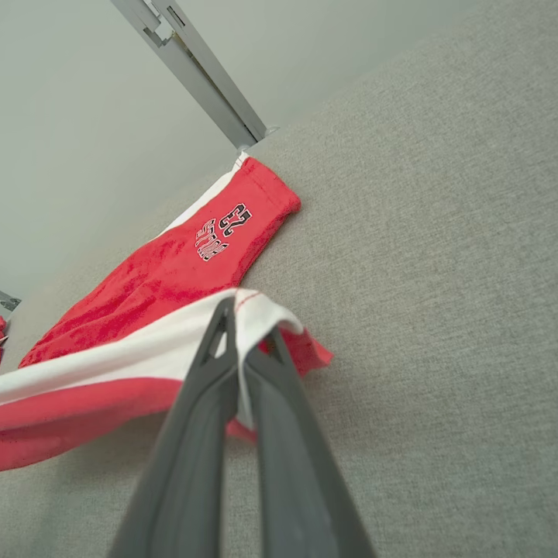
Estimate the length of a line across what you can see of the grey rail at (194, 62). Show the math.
Physical span: about 7.9 cm
Edge pixels: (176, 78), (211, 48)
Span in pixels = sqrt((211 - 176)^2 + (78 - 48)^2) = 46 px
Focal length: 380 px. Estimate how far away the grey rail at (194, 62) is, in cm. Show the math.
Depth = focal length * physical span / span in pixels = 380 * 7.9 / 46 = 65.3 cm
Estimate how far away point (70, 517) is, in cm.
30.6
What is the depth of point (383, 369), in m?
0.204
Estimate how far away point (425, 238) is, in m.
0.228
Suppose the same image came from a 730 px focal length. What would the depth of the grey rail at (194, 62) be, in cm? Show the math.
Depth = focal length * physical span / span in pixels = 730 * 7.9 / 46 = 125.4 cm
